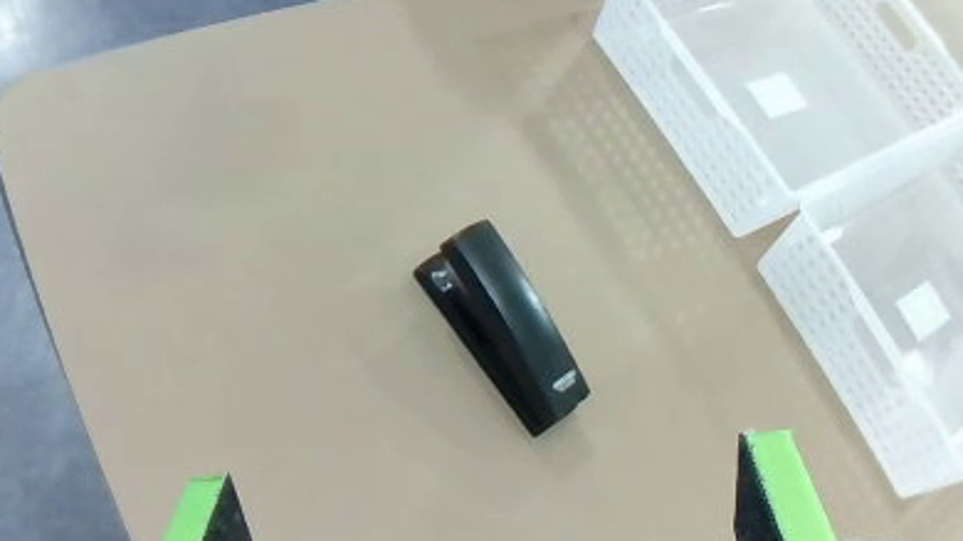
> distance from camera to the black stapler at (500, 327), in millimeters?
It's about 468 mm away.
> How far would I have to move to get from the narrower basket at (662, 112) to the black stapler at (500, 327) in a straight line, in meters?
That's roughly 0.240 m.
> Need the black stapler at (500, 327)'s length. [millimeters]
I'd guess 114 mm.
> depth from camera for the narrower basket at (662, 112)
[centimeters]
61.9 cm or so.
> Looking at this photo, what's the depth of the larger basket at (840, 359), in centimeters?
The depth is 53.9 cm.
